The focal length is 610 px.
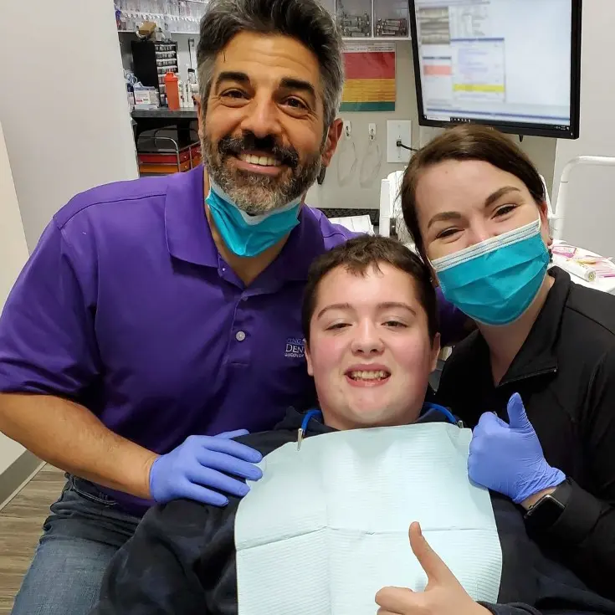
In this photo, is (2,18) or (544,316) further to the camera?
(2,18)

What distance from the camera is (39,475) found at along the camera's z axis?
2.64 metres

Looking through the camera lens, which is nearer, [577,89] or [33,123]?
[577,89]

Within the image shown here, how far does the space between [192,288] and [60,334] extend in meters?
0.29

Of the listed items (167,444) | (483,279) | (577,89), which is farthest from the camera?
(577,89)

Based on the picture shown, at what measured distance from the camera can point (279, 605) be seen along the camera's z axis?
99 cm

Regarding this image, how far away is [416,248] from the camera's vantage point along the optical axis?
1.39 m

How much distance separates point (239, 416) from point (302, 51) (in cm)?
80

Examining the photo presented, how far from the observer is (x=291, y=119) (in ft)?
4.23

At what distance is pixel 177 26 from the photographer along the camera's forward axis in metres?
4.61

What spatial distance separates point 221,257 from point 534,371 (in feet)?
2.23

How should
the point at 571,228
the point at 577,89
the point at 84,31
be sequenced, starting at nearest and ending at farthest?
the point at 577,89 → the point at 84,31 → the point at 571,228

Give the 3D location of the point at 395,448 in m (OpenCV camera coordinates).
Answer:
(0.16, 0.26, 1.13)

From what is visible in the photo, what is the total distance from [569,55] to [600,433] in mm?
1488

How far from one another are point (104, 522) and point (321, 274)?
29.4 inches

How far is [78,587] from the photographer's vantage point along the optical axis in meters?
1.24

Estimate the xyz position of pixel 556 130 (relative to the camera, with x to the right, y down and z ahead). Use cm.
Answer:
(91, -65, 224)

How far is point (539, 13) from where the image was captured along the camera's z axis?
208 centimetres

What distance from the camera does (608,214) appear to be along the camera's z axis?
113 inches

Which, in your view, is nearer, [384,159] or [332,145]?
[332,145]

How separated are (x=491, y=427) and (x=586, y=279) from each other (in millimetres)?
1127

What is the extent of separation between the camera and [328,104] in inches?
54.3

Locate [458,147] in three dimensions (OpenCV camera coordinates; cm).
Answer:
(30, -31, 119)
